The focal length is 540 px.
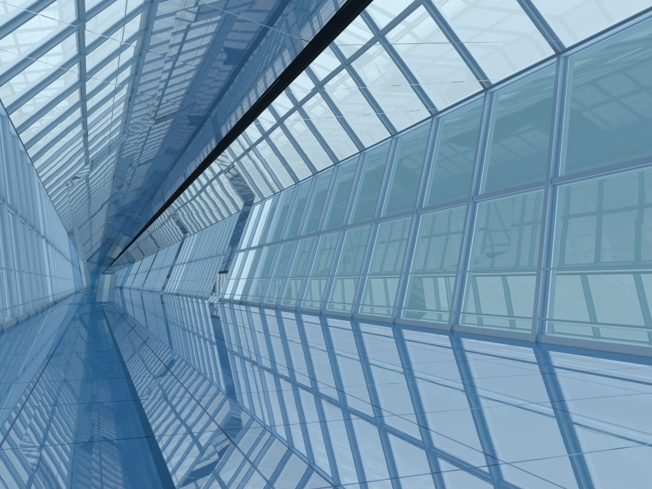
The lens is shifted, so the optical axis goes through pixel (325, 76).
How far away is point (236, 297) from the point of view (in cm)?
2158

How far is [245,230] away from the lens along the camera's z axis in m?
22.6

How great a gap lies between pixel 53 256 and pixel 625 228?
154 feet

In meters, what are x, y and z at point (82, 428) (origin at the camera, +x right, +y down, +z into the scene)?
(-1.25, 1.81, 2.77)

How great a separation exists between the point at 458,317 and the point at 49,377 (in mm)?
6803

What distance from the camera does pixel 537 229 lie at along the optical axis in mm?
44928

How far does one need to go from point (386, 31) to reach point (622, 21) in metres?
3.97

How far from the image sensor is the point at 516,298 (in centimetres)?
4138

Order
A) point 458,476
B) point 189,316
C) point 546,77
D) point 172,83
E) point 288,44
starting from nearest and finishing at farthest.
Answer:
point 458,476
point 288,44
point 172,83
point 189,316
point 546,77

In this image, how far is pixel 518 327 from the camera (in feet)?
133

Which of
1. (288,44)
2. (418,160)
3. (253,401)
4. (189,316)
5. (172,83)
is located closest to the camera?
(253,401)

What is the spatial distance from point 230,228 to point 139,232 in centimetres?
1665

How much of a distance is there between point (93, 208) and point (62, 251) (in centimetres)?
639

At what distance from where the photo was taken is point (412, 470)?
2179mm

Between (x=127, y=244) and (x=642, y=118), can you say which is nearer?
(x=127, y=244)

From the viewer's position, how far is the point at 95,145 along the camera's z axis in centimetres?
1409

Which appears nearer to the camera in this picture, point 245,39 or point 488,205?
point 245,39

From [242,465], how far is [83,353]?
14.4 ft

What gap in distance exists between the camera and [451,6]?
6339mm

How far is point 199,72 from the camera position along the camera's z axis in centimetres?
839

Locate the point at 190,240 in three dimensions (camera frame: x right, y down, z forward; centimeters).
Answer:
(-995, 1210, 3964)

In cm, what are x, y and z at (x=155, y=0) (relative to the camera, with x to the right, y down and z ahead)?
(-208, -93, 659)
